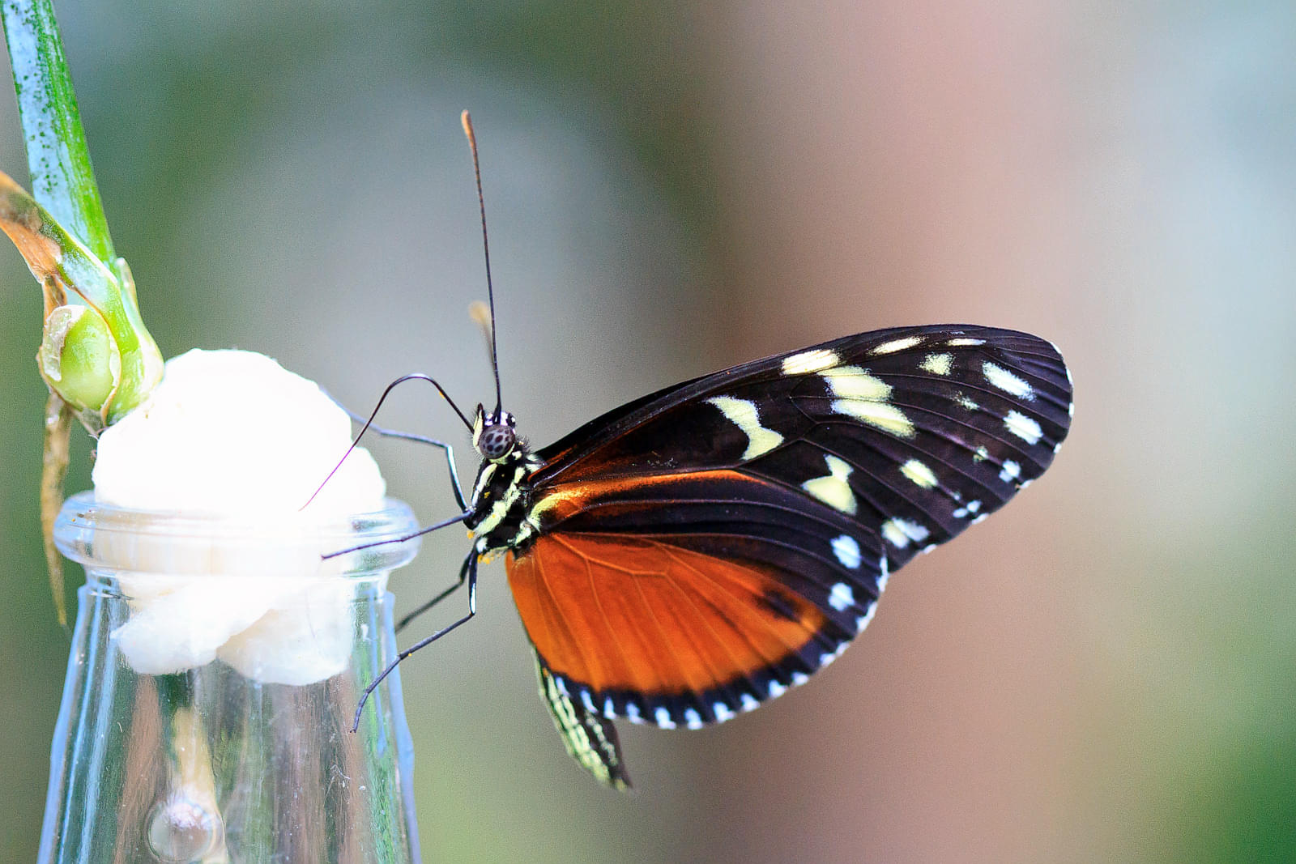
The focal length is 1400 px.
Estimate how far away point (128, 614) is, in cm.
6.2
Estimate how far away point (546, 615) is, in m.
0.09
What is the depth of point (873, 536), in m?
0.09
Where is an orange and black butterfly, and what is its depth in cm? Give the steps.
Location: (745, 520)
Edge pixels: (393, 665), (1067, 375)
Span in the image = √((1067 − 393)² + (665 − 375)²) = 734 px
Actual span ≈ 4.7 cm
Depth = focal length × actual span ÷ span in the image = 1400 × 4.7 ÷ 734 = 9.0 cm
